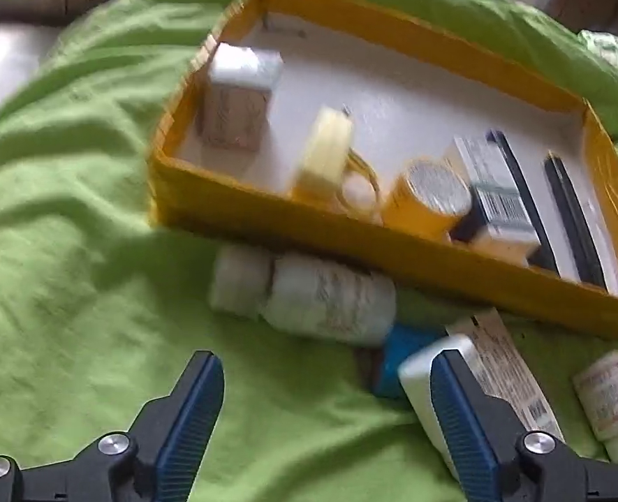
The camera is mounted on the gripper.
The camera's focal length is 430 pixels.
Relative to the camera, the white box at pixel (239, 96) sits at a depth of 20.4 centimetres.
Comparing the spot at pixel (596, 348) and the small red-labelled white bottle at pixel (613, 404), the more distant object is the spot at pixel (596, 348).
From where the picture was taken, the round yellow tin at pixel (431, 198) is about 20.5 centimetres away.
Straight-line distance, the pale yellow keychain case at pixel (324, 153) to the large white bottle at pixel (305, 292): 6.1 centimetres.
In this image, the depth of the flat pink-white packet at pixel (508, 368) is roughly 18.2 centimetres.
